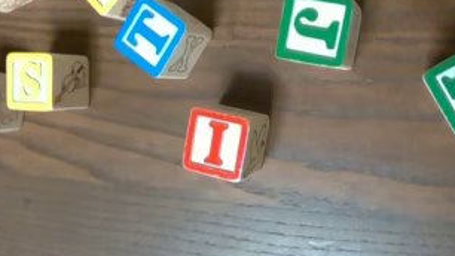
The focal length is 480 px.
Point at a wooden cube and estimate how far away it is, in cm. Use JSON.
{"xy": [226, 137], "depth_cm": 22.0}
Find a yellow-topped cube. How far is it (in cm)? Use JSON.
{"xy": [48, 78], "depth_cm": 24.8}
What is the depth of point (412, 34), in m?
0.22
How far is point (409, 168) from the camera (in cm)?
22.6
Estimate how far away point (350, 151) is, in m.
0.23
